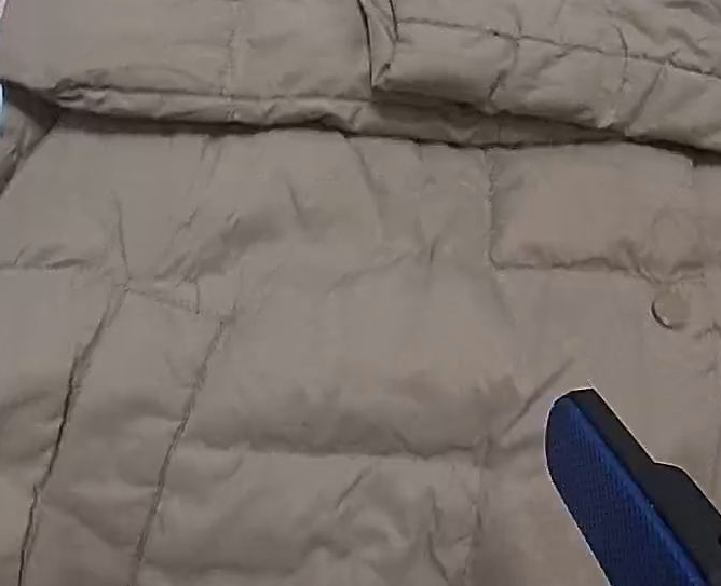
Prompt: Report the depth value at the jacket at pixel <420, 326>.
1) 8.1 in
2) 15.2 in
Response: 1

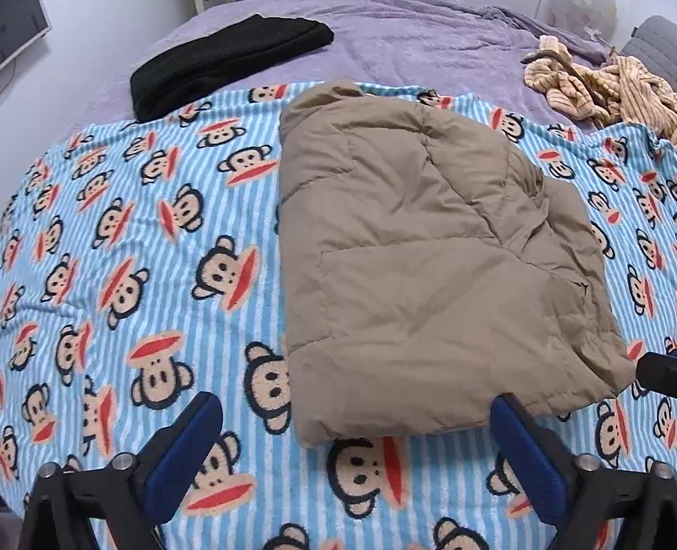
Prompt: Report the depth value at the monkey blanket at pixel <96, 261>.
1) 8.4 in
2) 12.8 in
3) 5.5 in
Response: 2

